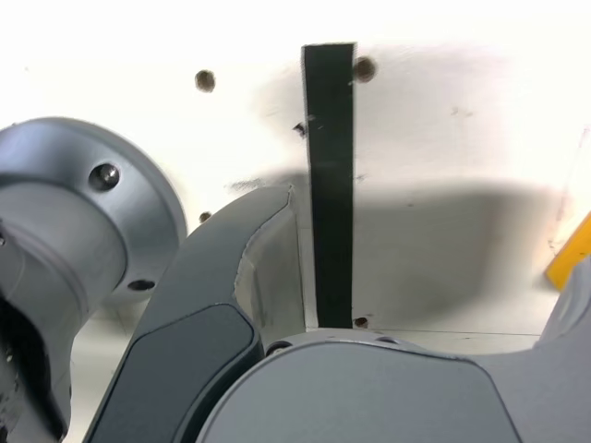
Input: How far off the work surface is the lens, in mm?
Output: Around 152 millimetres
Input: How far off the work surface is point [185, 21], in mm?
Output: Around 0 millimetres
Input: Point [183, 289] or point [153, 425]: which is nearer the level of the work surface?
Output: Point [183, 289]
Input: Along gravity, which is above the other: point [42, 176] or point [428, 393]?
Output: Point [428, 393]
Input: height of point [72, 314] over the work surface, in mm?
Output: Around 64 millimetres
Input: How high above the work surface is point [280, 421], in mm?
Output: Around 123 millimetres
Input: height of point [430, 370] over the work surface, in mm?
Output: Around 114 millimetres
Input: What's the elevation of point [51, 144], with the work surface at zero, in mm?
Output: Around 16 millimetres
